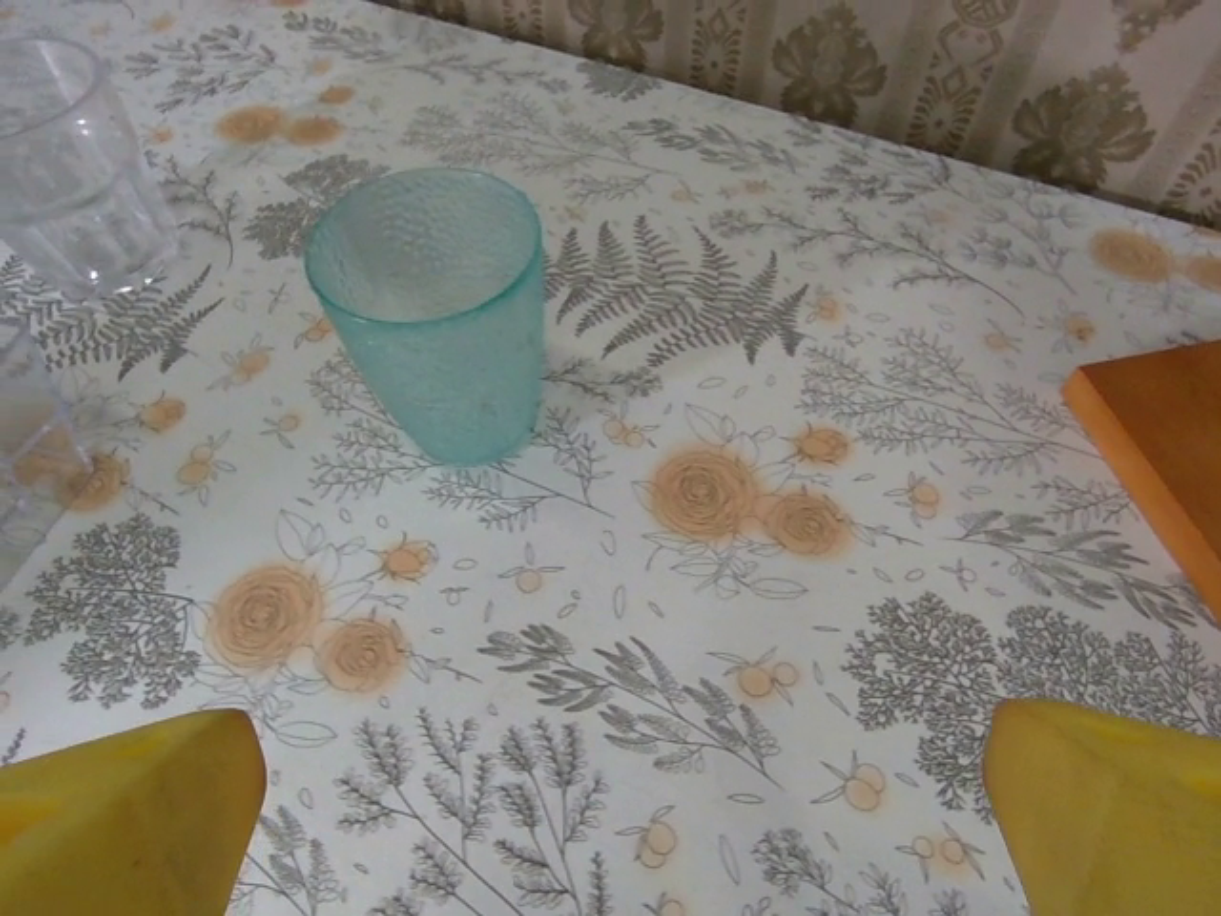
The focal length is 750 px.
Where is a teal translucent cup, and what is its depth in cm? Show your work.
Position in the image: (426, 256)
Edge pixels: (424, 168), (424, 451)
Apparent size = 451 − 168 = 283 px
True size ≈ 10.4 cm
Depth = focal length × true size / apparent size = 750 × 10.4 / 283 = 27.6 cm
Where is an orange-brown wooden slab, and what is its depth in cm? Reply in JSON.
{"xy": [1147, 409], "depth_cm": 30.0}
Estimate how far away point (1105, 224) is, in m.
0.391
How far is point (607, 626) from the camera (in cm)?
27.1
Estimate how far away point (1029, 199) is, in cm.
40.4
